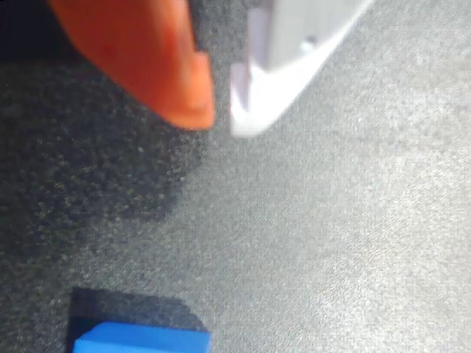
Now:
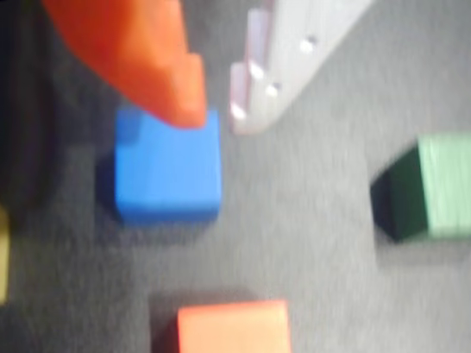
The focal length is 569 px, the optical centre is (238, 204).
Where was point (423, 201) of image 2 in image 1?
out of view
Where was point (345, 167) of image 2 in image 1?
out of view
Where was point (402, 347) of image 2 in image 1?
out of view
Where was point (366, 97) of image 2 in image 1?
[417, 301]
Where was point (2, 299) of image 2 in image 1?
out of view
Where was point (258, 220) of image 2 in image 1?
out of view
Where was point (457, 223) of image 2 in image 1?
out of view
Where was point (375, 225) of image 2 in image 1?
out of view
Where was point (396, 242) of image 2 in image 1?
out of view
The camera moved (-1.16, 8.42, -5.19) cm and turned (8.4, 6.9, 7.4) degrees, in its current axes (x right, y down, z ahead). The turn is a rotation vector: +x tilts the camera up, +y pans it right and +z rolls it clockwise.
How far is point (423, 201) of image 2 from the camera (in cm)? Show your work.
In image 1: out of view, so can't triangulate
Depth by eye ≈ 17.2 cm
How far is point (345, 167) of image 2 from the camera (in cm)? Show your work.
In image 1: out of view, so can't triangulate
Depth by eye ≈ 20.0 cm
